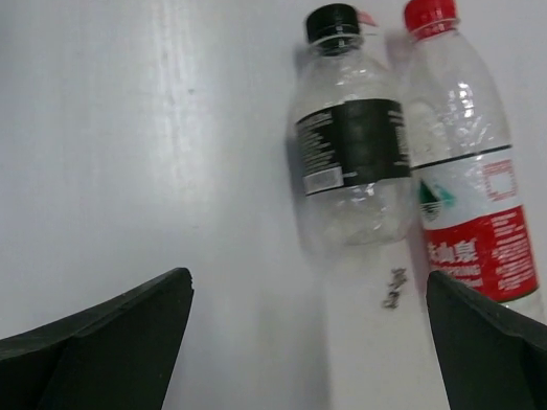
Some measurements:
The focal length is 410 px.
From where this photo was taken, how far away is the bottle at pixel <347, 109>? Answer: 210 millimetres
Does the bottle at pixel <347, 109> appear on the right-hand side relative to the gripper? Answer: yes
